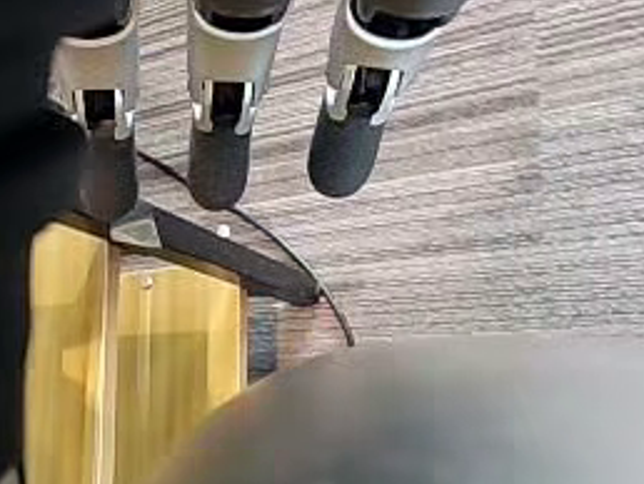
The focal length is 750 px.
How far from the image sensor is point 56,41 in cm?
5.3

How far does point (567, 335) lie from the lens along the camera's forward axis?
1.835 ft

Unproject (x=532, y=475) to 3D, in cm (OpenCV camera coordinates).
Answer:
(2.9, 3.3, 11.2)

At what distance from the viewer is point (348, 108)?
6.76 inches

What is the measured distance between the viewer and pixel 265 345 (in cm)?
64.3

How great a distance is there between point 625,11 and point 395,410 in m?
0.55

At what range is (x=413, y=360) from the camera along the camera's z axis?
136 millimetres

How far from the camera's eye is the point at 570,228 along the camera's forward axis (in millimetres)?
572

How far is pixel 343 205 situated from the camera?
64.2cm

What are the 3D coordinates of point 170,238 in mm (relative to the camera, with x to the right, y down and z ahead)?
(-93, -2, 456)

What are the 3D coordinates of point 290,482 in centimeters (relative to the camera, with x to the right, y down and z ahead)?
(-0.4, 3.2, 9.8)

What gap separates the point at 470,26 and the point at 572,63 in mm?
83

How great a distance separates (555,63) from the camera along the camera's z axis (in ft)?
1.96

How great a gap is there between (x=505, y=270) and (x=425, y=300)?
0.06 meters

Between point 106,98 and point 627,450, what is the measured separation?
103mm

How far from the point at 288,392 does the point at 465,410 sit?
2.7 centimetres

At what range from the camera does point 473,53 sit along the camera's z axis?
623 millimetres

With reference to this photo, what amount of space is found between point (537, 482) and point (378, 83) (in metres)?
0.09
